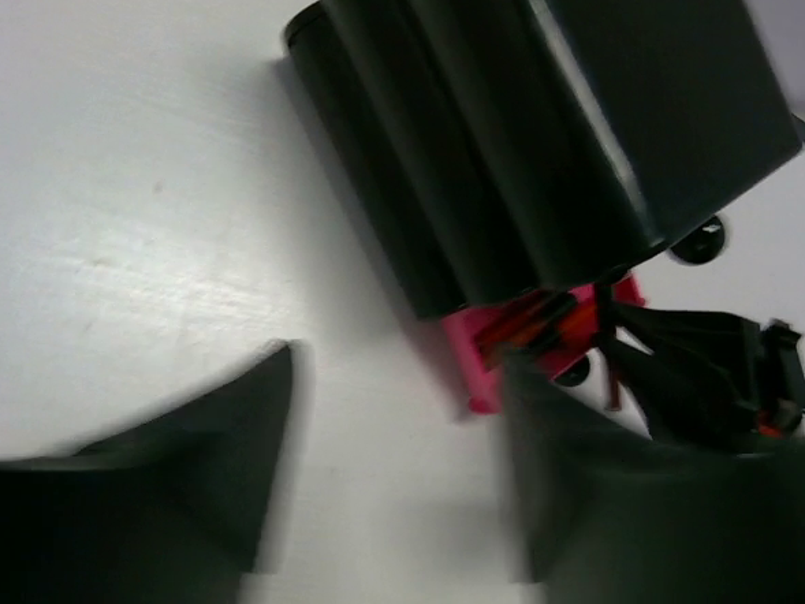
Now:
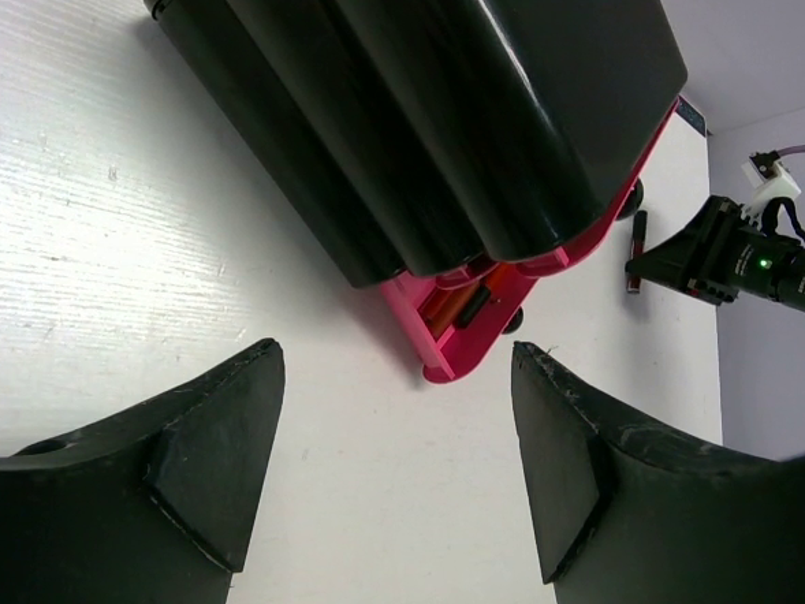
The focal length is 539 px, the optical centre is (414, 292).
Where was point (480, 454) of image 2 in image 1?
hidden
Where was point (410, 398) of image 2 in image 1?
[451, 427]
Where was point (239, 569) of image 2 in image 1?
on the gripper
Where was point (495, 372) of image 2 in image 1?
hidden
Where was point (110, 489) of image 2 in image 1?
on the gripper
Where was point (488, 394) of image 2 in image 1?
hidden
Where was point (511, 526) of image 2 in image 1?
hidden
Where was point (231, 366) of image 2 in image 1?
on the gripper
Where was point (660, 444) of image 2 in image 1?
on the gripper
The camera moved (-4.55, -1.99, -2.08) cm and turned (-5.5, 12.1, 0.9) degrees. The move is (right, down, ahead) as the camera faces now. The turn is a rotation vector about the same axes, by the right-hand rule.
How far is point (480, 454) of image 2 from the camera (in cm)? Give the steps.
Same point in image 1: hidden, so can't triangulate
Depth by eye: about 42.7 cm
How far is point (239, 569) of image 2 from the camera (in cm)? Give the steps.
Same point in image 1: it moves with the camera, so can't triangulate
Depth by eye: about 11.5 cm
